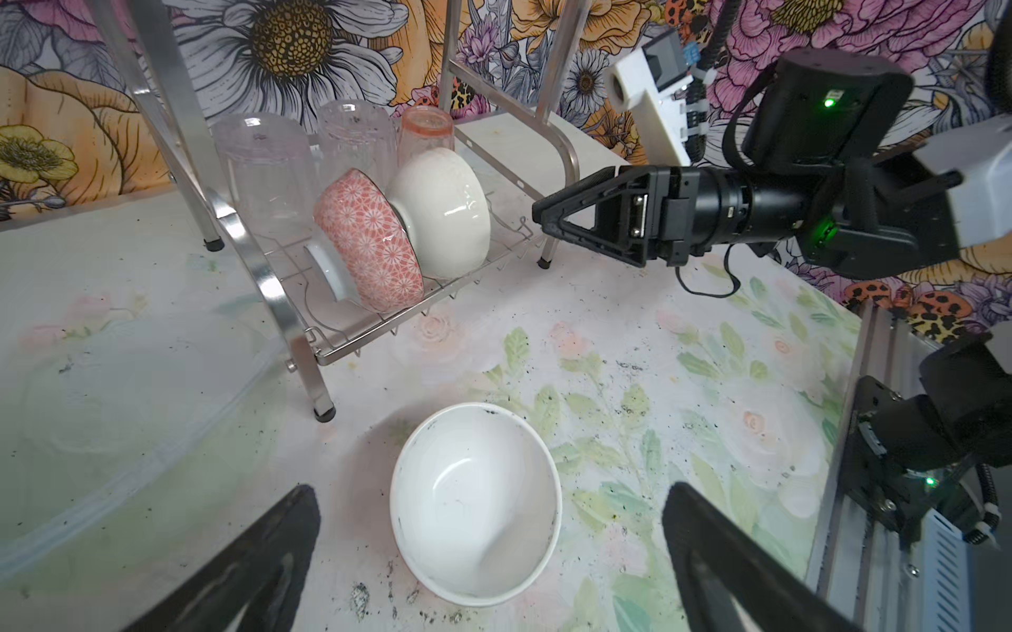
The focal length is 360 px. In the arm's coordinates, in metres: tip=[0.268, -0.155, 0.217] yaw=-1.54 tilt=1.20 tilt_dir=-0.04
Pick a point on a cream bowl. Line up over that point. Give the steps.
Cream bowl: at (476, 492)
Going straight down, the gripper lands at: (439, 583)
Offset right in the picture ~ 0.028 m
Offset up in the picture ~ 0.060 m
Picture right, in the arm's axes = (cos(yaw), sin(yaw)) = (cos(-1.54), sin(-1.54)) = (0.031, -1.000)
Picture up, in the arm's axes = (-sin(yaw), cos(yaw)) = (1.000, 0.031)
Move = offset right * picture right + offset up * picture up = 0.028 * (0.031, -1.000) + 0.060 * (1.000, 0.031) = (0.061, -0.026) m
Target = tip + move = (0.268, -0.155) + (0.061, -0.026) = (0.329, -0.181) m
Length of the move = sqrt(0.061**2 + (-0.026)**2) = 0.066 m
Already lined up (within 0.02 m)? 0.066 >= 0.02, so no
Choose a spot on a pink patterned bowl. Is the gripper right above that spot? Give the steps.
Pink patterned bowl: at (353, 214)
Going straight down, the gripper lands at: (439, 583)
Offset right in the picture ~ -0.085 m
Offset up in the picture ~ 0.185 m
Picture right, in the arm's axes = (cos(yaw), sin(yaw)) = (cos(-1.54), sin(-1.54)) = (0.031, -1.000)
Picture up, in the arm's axes = (-sin(yaw), cos(yaw)) = (1.000, 0.031)
Move = offset right * picture right + offset up * picture up = -0.085 * (0.031, -1.000) + 0.185 * (1.000, 0.031) = (0.182, 0.091) m
Target = tip + move = (0.268, -0.155) + (0.182, 0.091) = (0.450, -0.064) m
Length of the move = sqrt(0.182**2 + 0.091**2) = 0.203 m
Lined up (within 0.02 m)? 0.203 >= 0.02, so no
